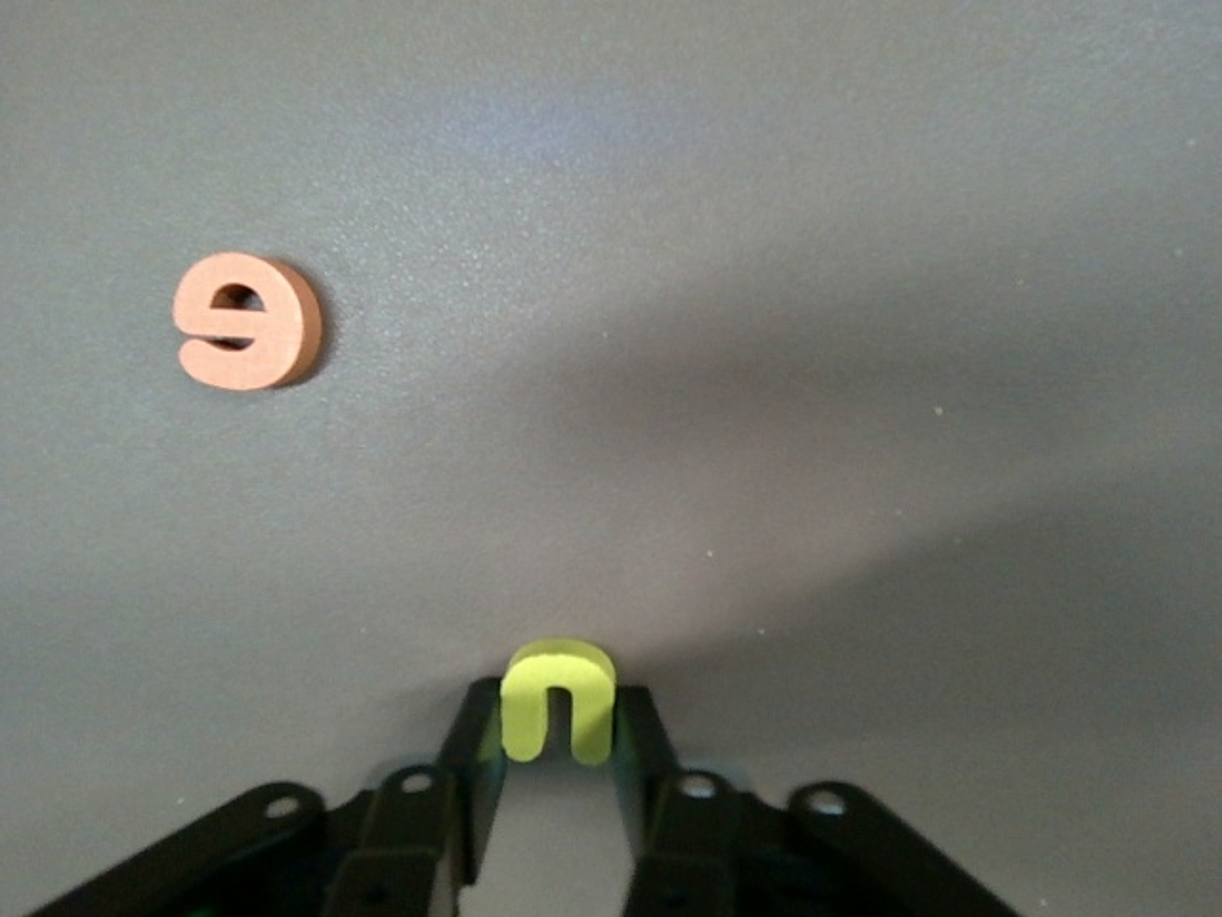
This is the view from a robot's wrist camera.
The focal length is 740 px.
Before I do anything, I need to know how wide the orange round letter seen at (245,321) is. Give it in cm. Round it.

3 centimetres.

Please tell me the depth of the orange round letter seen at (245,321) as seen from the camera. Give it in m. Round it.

0.14 metres.

